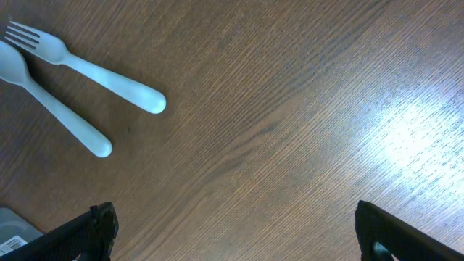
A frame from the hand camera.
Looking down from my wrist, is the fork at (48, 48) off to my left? Yes
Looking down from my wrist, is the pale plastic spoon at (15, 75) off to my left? Yes
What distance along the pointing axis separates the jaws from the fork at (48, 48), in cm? Approx. 16.2 cm
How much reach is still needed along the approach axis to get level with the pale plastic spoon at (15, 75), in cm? Approx. 15.7 cm
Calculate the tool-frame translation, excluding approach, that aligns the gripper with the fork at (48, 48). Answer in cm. Left 17.5 cm, up 4.9 cm
